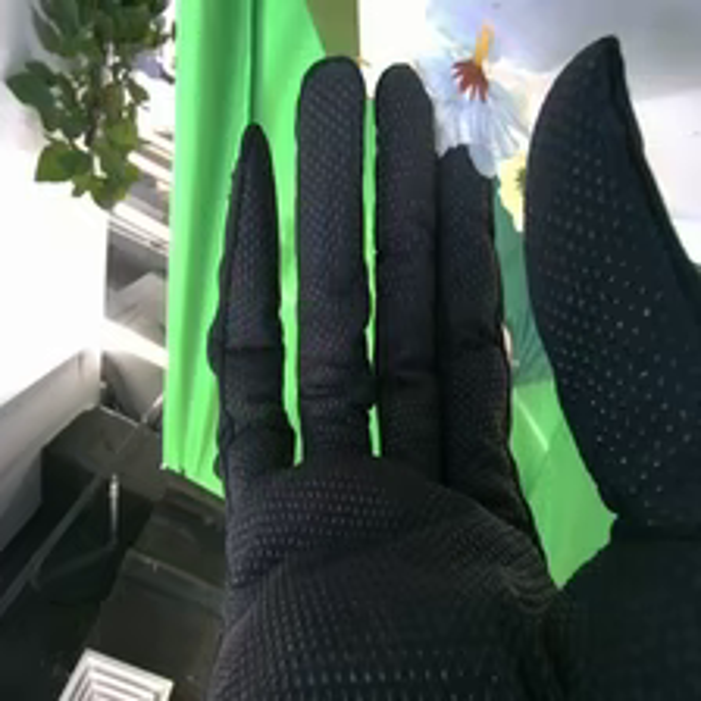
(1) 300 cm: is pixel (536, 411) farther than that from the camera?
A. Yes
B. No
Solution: B.
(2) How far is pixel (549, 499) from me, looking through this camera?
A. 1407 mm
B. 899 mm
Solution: A.
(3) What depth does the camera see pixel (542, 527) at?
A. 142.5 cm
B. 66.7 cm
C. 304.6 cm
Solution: A.
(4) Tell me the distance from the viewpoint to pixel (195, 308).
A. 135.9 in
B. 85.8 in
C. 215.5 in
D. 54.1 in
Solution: D.
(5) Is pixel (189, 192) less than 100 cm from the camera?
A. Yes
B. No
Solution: B.
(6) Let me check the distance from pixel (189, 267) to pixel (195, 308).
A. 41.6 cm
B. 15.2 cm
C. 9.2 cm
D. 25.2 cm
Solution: C.
